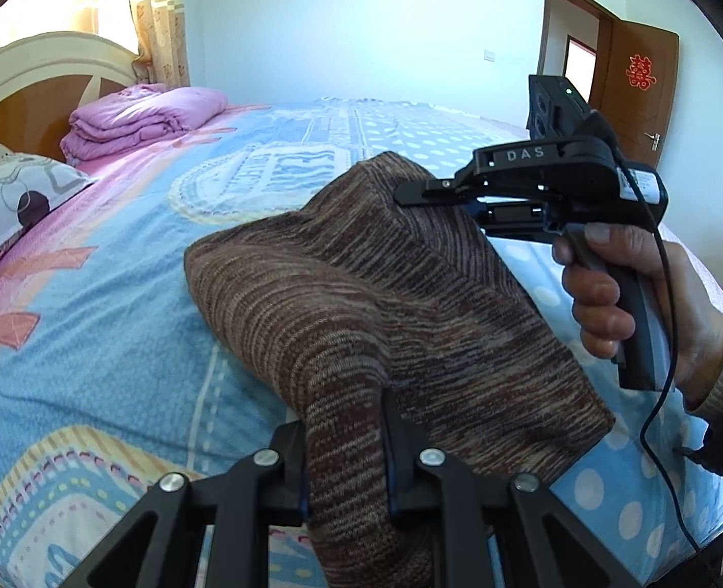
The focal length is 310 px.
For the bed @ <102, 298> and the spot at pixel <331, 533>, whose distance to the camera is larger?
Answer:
The bed @ <102, 298> lies farther out.
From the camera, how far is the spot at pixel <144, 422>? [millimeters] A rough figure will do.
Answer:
Close to 116 mm.
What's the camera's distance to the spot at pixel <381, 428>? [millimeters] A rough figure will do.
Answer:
About 87 mm from the camera.
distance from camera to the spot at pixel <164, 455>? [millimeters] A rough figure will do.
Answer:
Somewhere near 108 mm.
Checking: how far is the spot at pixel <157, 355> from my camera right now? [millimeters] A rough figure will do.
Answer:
It's 145 mm away.
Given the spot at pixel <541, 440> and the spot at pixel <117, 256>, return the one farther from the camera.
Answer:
Farther: the spot at pixel <117, 256>
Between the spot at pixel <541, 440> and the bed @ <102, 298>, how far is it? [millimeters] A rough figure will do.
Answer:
Just about 291 mm.
